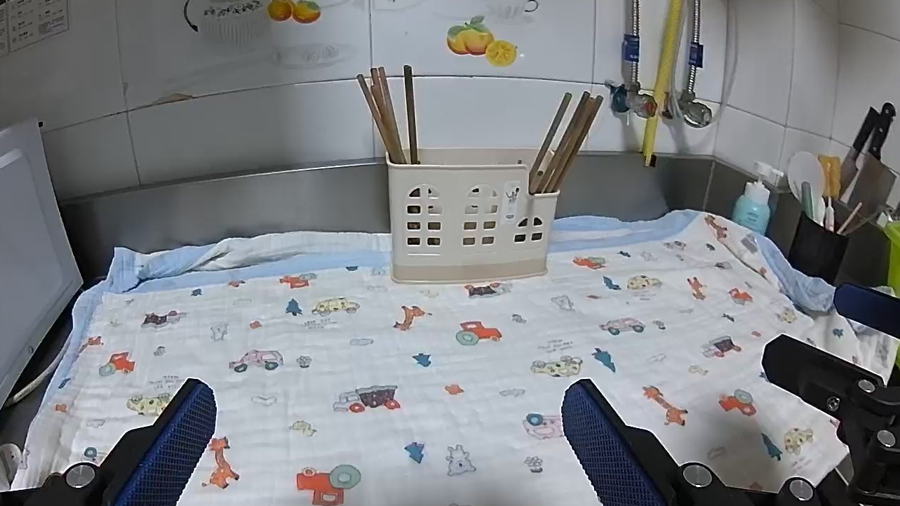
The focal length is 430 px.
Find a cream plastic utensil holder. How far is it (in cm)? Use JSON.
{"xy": [467, 220], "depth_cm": 46.4}
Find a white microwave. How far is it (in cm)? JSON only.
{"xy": [19, 252], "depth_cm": 35.0}
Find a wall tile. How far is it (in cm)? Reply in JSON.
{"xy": [541, 11], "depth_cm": 49.9}
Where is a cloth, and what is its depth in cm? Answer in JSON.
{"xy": [389, 493], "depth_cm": 26.8}
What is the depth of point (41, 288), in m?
0.39
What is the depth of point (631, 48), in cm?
50.3
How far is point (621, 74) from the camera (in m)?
0.56
